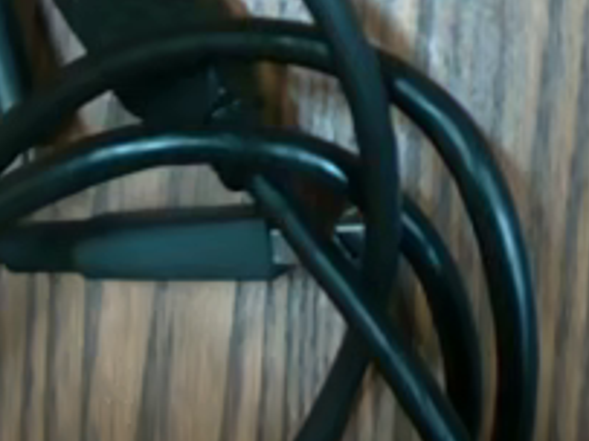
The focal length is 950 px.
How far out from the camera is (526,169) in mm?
119

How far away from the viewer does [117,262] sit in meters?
0.12

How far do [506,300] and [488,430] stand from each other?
0.02 metres

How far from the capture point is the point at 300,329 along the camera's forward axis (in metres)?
0.13

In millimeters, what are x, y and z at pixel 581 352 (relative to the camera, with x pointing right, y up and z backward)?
(37, -17, -118)

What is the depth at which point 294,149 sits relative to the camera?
0.11 m

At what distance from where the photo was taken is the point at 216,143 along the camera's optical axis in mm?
111

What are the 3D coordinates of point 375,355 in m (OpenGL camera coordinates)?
(0.010, -0.015, -0.108)

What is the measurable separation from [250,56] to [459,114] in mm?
25

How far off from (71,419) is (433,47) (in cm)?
6.9

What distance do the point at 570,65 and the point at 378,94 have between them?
1.13 inches

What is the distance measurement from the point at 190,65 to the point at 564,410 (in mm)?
63

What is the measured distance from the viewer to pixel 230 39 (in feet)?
0.36

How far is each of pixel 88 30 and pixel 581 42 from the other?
6.1cm

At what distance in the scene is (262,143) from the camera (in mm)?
110

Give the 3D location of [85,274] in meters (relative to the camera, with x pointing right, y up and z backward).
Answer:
(-0.026, -0.007, -0.128)

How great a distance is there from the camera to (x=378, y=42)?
123 mm

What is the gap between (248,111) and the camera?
0.379 feet
